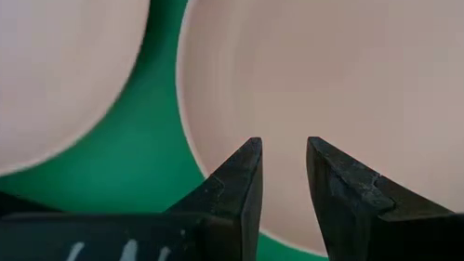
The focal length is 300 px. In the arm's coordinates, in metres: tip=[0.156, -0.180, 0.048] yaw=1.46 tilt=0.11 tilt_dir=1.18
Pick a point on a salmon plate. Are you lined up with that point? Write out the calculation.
Salmon plate: at (377, 68)
Where the gripper would land: (264, 91)
Offset right in the picture ≈ 0.064 m
Offset up in the picture ≈ 0.012 m
Picture right, in the arm's axes = (cos(yaw), sin(yaw)) = (cos(1.46), sin(1.46)) = (0.111, 0.994)
Picture up, in the arm's axes = (-sin(yaw), cos(yaw)) = (-0.994, 0.111)
Move = offset right * picture right + offset up * picture up = 0.064 * (0.111, 0.994) + 0.012 * (-0.994, 0.111) = (-0.005, 0.065) m
Goal = tip + move = (0.156, -0.180) + (-0.005, 0.065) = (0.151, -0.115) m
Distance to move = sqrt((-0.005)^2 + 0.065^2) = 0.065 m
Lined up (within 0.02 m)? 0.065 >= 0.02, so no
